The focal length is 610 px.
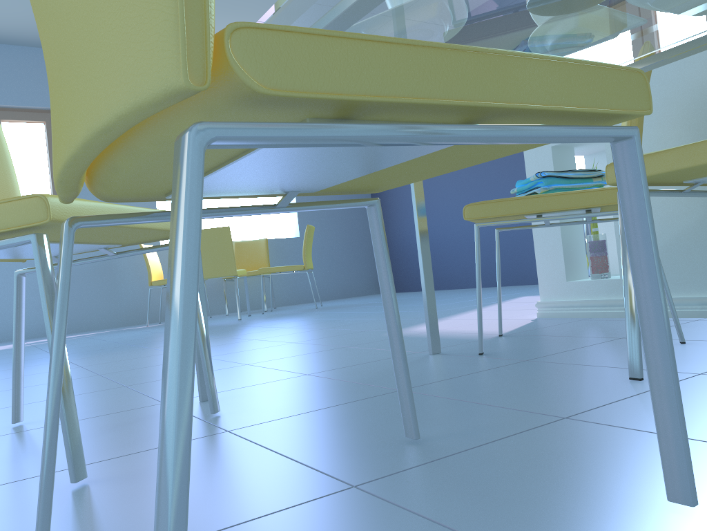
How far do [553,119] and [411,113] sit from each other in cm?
15

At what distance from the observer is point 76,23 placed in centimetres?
41

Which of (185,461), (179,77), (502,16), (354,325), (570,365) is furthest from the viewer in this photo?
(354,325)

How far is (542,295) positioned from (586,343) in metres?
0.79

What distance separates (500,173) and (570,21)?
456cm

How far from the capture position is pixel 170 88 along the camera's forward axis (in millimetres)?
312

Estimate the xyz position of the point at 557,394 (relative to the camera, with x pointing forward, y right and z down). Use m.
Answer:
(1.01, 0.34, 0.21)

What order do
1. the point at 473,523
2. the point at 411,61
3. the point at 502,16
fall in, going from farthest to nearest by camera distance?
the point at 502,16
the point at 473,523
the point at 411,61

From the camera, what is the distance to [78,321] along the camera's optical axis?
534cm

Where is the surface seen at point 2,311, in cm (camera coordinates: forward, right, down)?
(504, -289, 38)

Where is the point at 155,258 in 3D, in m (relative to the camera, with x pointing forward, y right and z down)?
(5.35, -1.74, -0.06)

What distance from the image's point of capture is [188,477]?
0.93 ft

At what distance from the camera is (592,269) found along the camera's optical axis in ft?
6.97

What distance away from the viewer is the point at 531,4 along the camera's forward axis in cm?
85

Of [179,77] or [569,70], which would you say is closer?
[179,77]

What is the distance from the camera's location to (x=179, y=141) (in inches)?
12.3

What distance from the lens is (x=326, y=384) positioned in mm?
1342

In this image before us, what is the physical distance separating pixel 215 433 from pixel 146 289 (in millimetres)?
4966

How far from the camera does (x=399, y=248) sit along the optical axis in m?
6.70

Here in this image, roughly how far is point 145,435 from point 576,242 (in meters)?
1.73

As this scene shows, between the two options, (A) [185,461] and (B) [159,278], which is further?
(B) [159,278]

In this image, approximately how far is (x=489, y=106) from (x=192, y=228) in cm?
23

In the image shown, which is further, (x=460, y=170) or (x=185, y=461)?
(x=460, y=170)
